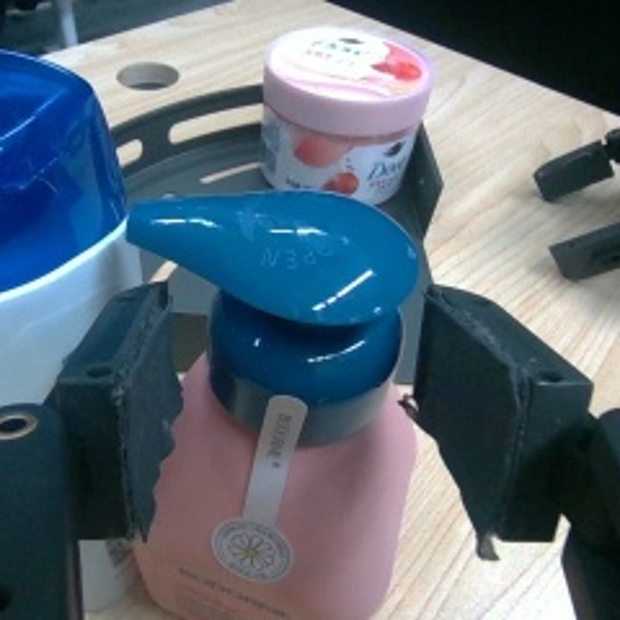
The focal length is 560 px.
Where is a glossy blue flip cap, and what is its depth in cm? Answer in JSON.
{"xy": [303, 251], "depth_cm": 9.0}
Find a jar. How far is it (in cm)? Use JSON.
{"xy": [347, 78], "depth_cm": 30.2}
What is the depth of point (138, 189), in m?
0.343
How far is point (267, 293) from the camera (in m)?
0.088
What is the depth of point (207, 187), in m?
0.349
